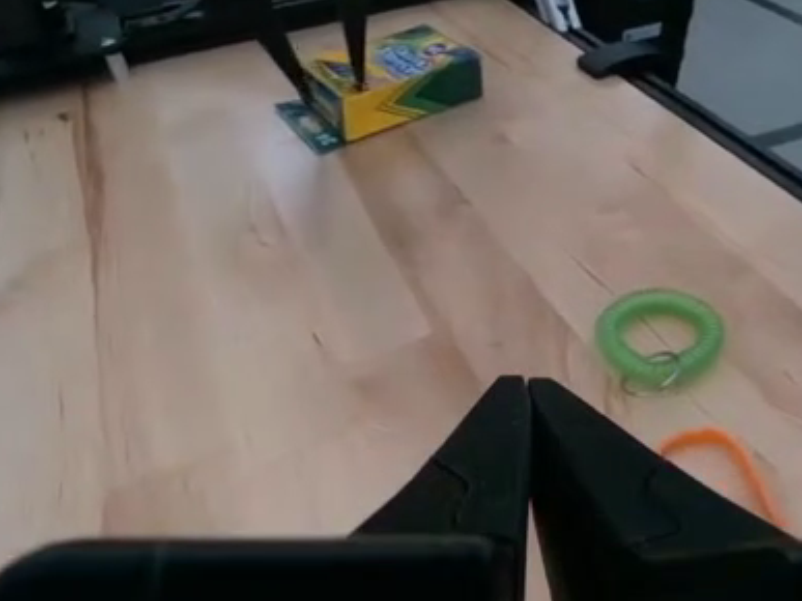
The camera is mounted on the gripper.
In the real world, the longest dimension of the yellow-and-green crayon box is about 10.5 cm.
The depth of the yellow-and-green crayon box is 40.8 cm.
